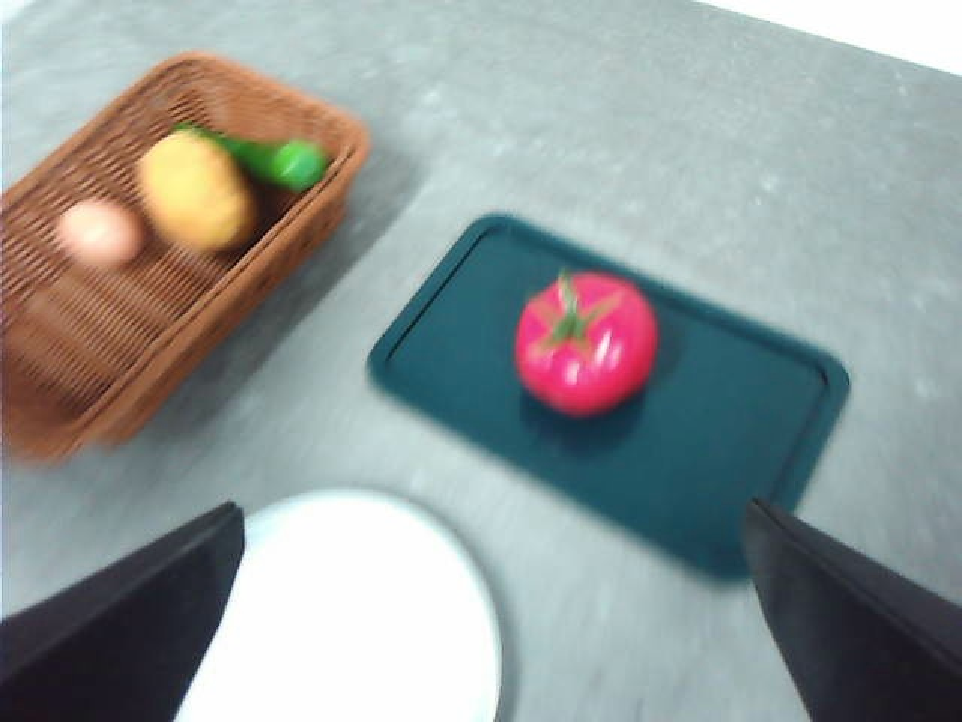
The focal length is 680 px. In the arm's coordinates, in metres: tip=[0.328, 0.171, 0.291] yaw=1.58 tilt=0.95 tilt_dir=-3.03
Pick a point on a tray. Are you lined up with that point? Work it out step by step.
Tray: pixel (720, 436)
Where the gripper would land if lowered vertically: (559, 698)
Error right in the image ≈ 0.099 m
Error up in the image ≈ 0.135 m
Image right, in the arm's axes = (cos(yaw), sin(yaw)) = (cos(1.58), sin(1.58)) = (-0.009, 1.000)
Image up, in the arm's axes = (-sin(yaw), cos(yaw)) = (-1.000, -0.009)
Move = error right × image right + error up × image up = 0.099 × (-0.009, 1.000) + 0.135 × (-1.000, -0.009) = (-0.136, 0.098) m
Target = tip + move = (0.328, 0.171) + (-0.136, 0.098) = (0.192, 0.269) m
Distance to move = √((-0.136)² + 0.098²) = 0.168 m
Lined up (within 0.02 m)? 0.168 ≥ 0.02, so no
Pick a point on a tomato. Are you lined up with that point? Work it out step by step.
Tomato: pixel (585, 345)
Where the gripper would land if lowered vertically: (559, 698)
Error right in the image ≈ 0.023 m
Error up in the image ≈ 0.159 m
Image right, in the arm's axes = (cos(yaw), sin(yaw)) = (cos(1.58), sin(1.58)) = (-0.009, 1.000)
Image up, in the arm's axes = (-sin(yaw), cos(yaw)) = (-1.000, -0.009)
Move = error right × image right + error up × image up = 0.023 × (-0.009, 1.000) + 0.159 × (-1.000, -0.009) = (-0.159, 0.022) m
Target = tip + move = (0.328, 0.171) + (-0.159, 0.022) = (0.169, 0.193) m
Distance to move = √((-0.159)² + 0.022²) = 0.161 m
Lined up (within 0.02 m)? 0.161 ≥ 0.02, so no
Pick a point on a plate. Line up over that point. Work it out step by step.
Plate: pixel (361, 615)
Where the gripper would land if lowered vertically: (559, 698)
Error right in the image ≈ -0.105 m
Error up in the image ≈ 0.039 m
Image right, in the arm's axes = (cos(yaw), sin(yaw)) = (cos(1.58), sin(1.58)) = (-0.009, 1.000)
Image up, in the arm's axes = (-sin(yaw), cos(yaw)) = (-1.000, -0.009)
Move = error right × image right + error up × image up = -0.105 × (-0.009, 1.000) + 0.039 × (-1.000, -0.009) = (-0.038, -0.105) m
Target = tip + move = (0.328, 0.171) + (-0.038, -0.105) = (0.290, 0.066) m
Distance to move = √((-0.038)² + (-0.105)²) = 0.112 m
Lined up before the move (within 0.02 m)? 0.112 ≥ 0.02, so no
